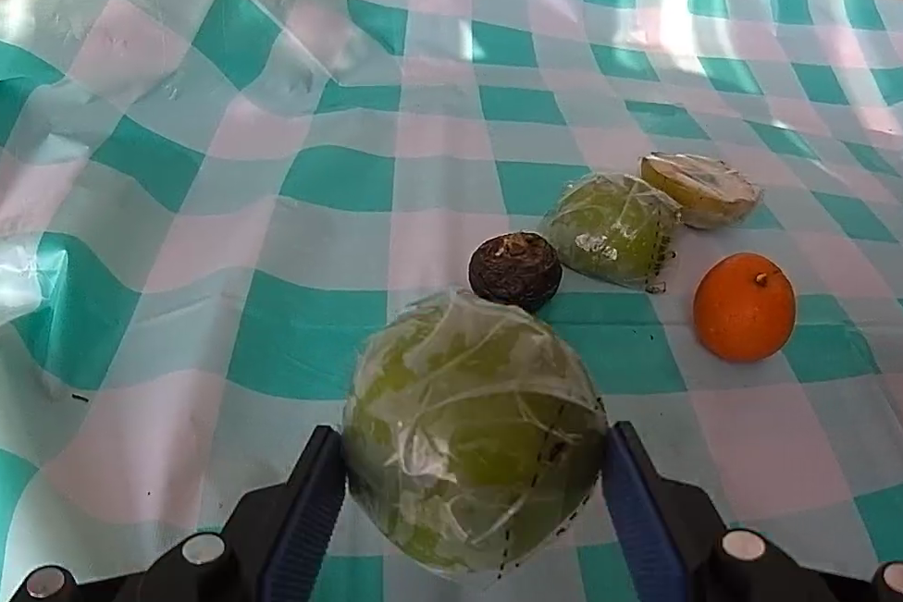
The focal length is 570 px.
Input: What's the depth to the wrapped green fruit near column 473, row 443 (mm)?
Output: 97 mm
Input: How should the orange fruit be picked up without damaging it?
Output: Close the jaws gently around its sides, using just enough force to keep it from slipping.
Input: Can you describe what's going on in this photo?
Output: A gripper with two dark jaws is holding a round green item wrapped in clear plastic above a table. The table has a green, pink and pale checked cover with some wrinkles in it. Beyond the gripper are a dark wrinkled round item, an orange fruit, another wrapped green item and a pale cut half in plastic.
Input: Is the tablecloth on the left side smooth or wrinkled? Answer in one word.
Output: Wrinkled
